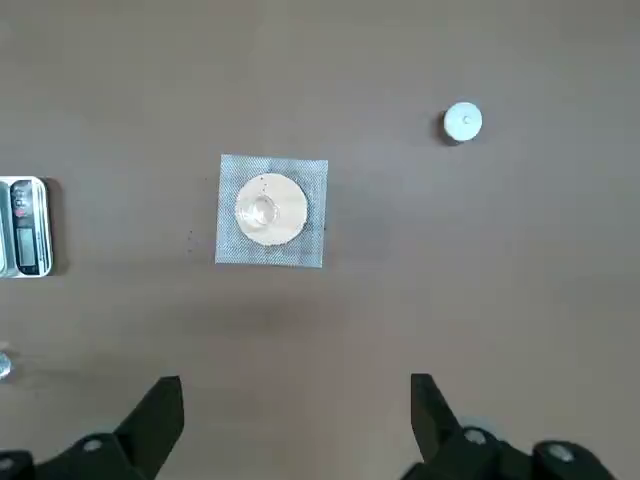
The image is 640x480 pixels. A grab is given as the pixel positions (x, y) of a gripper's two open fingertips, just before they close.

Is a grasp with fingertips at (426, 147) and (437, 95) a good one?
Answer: No

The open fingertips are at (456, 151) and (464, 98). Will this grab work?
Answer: Yes

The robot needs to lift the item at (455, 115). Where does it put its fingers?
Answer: [[444, 103], [470, 146]]

